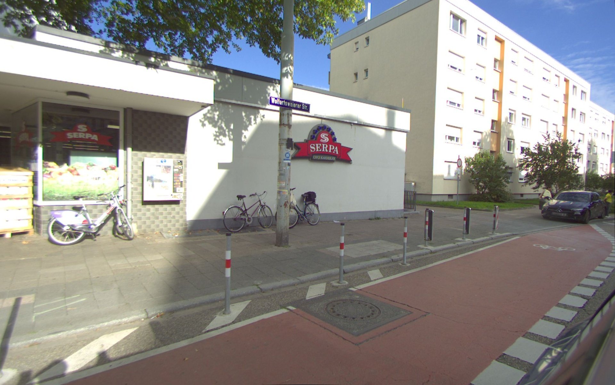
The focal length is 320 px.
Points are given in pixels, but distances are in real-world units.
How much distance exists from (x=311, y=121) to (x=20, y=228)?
26.3ft

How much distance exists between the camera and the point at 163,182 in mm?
7909

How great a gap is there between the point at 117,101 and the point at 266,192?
4.48m

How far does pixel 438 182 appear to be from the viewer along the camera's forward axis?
2433 cm

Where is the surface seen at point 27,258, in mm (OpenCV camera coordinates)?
(-4831, 1177, 5569)

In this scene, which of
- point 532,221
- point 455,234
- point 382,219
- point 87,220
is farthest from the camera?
point 532,221

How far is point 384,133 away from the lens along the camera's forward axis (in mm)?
12731

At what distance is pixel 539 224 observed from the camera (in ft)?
44.1

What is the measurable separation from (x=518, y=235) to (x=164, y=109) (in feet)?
36.6

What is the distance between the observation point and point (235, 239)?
7.79 m

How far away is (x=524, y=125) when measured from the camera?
32.3m

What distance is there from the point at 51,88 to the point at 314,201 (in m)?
7.36

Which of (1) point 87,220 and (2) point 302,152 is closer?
(1) point 87,220

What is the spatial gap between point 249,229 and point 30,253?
189 inches

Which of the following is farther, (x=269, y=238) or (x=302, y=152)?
(x=302, y=152)

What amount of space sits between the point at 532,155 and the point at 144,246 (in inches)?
1339

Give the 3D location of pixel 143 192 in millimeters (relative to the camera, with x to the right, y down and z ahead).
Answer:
(-3914, 80, 7804)

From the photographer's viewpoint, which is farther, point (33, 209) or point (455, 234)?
point (455, 234)

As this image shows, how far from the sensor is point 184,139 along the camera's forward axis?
8.42 meters

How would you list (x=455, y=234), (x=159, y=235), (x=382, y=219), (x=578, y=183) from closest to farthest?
(x=159, y=235) < (x=455, y=234) < (x=382, y=219) < (x=578, y=183)

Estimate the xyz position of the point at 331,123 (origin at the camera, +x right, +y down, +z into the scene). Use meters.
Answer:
(0.97, -2.22, 11.17)

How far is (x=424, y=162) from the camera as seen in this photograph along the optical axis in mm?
24339

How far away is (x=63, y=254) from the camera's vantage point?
589 cm
